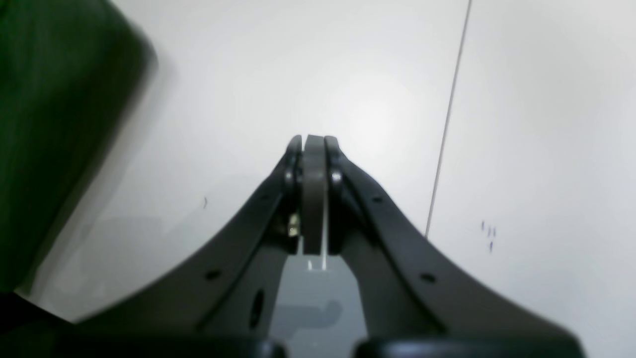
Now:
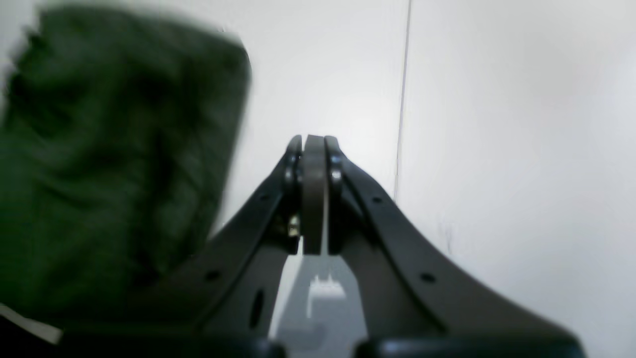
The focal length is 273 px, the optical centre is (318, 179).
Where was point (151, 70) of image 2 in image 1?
moved
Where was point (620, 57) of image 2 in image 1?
out of view
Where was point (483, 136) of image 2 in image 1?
[542, 129]
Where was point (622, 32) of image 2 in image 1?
out of view
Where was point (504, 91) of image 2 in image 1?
[571, 80]
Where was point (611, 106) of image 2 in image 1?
out of view
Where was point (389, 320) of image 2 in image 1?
on the gripper
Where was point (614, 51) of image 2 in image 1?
out of view
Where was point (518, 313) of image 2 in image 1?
on the gripper
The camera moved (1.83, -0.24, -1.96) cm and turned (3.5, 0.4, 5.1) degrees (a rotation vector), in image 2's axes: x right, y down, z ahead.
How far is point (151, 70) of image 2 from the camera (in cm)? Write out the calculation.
Same point in image 1: it moved, so can't triangulate
Depth ~ 19.2 cm
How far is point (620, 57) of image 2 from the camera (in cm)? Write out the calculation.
Same point in image 1: out of view, so can't triangulate
Depth ~ 18.4 cm
